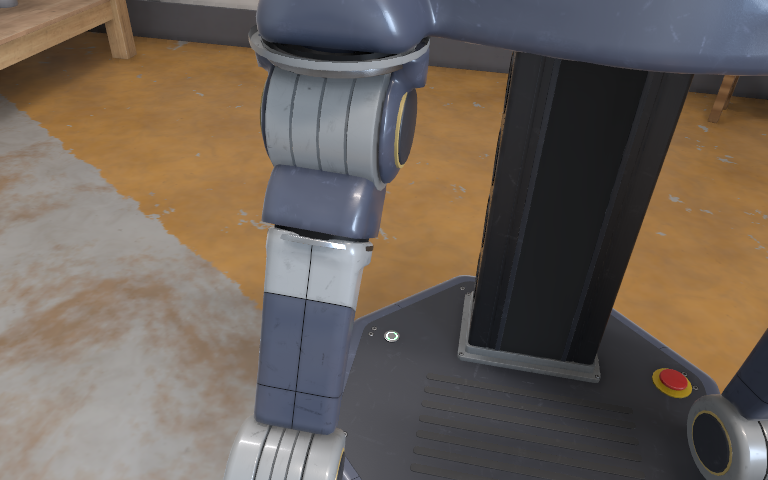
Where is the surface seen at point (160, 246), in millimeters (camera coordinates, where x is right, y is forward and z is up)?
(-521, 1364, -15)

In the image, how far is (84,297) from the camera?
1.21m

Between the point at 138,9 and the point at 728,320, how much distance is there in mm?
2542

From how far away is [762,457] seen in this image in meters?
0.54

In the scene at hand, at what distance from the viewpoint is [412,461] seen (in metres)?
0.64

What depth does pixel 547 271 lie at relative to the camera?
2.209 feet

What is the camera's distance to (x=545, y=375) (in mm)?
750

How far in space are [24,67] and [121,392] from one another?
1.84m

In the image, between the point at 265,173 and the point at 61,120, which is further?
the point at 61,120

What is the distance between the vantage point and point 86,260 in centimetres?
131.1

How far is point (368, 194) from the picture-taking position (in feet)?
1.39

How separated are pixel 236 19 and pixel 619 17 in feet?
7.95

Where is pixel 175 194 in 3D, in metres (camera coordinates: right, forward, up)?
(-0.553, 1.554, 0.121)

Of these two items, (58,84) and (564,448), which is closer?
(564,448)

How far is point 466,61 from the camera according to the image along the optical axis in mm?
2424

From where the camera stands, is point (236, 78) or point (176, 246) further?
point (236, 78)

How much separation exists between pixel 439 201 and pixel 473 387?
35.09 inches

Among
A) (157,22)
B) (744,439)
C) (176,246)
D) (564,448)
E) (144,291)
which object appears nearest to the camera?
(744,439)

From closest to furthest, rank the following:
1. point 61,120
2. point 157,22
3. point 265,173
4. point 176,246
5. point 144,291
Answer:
point 144,291 < point 176,246 < point 265,173 < point 61,120 < point 157,22

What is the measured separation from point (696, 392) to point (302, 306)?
560mm

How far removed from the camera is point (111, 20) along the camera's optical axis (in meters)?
2.31

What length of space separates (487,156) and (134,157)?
3.453ft

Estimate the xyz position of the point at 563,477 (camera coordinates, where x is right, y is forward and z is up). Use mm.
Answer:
(194, 631, -256)
